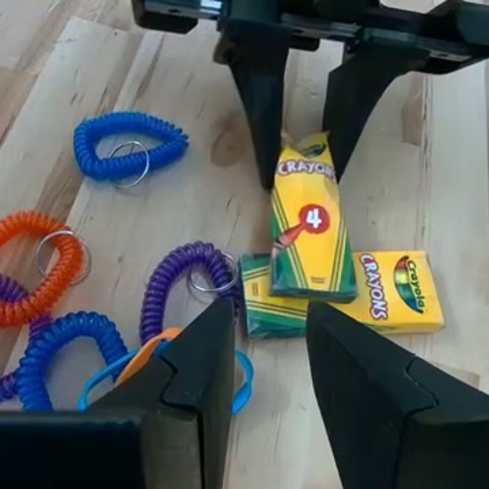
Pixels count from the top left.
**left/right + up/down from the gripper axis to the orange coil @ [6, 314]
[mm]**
left 97 mm; down 28 mm

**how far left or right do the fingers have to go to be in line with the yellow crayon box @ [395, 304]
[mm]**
right 69 mm

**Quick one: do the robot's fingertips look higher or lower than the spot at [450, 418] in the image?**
higher

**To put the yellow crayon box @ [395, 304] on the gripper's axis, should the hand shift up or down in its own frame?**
down

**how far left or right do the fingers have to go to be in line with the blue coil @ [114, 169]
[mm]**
left 66 mm

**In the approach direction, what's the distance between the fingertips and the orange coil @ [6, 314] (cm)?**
approx. 5.5 cm

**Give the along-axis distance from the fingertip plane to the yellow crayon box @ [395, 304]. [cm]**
approx. 9.0 cm

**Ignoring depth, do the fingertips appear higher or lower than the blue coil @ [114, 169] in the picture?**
lower

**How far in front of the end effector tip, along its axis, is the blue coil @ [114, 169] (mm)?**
approx. 120 mm

